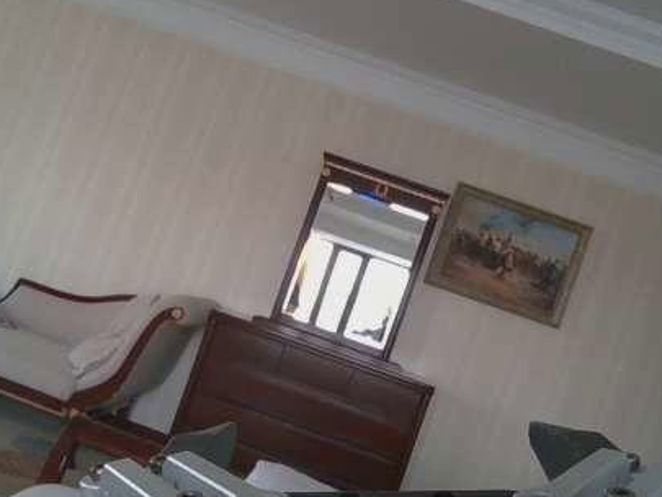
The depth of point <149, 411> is 3.2 metres.
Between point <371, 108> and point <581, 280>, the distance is 1.5 metres.
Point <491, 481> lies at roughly 3.3 metres from the camera.
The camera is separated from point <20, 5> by 3.6 metres.
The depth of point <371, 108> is 3.6 metres.
